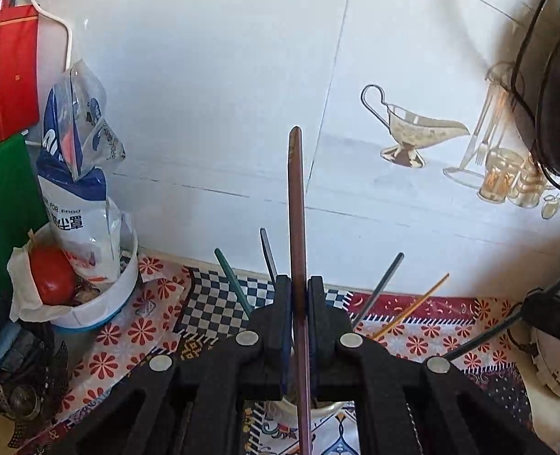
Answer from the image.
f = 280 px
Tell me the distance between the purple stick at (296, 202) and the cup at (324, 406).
0.208 m.
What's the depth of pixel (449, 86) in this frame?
0.226 m.
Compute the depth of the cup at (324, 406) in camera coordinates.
0.225 m.
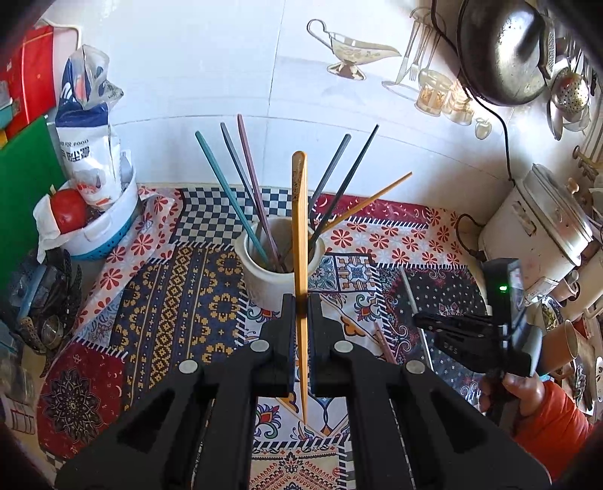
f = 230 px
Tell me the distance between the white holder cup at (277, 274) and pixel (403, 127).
0.302 m.
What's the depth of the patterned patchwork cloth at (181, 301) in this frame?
0.279 m.
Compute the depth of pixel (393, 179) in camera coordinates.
0.397 m.
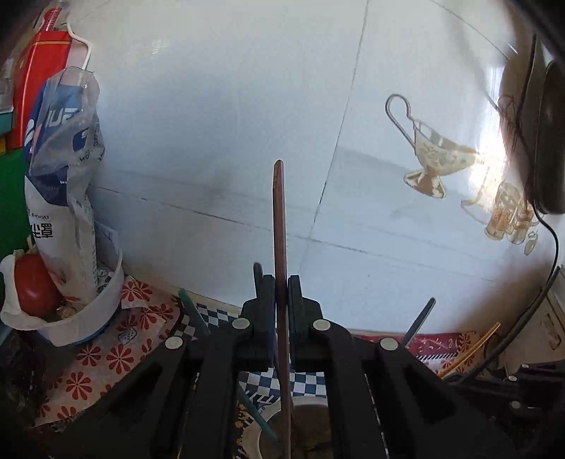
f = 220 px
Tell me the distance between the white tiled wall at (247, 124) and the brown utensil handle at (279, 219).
0.100 m.
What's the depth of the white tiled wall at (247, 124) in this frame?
0.172 m.
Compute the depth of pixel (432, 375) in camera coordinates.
0.046 m.
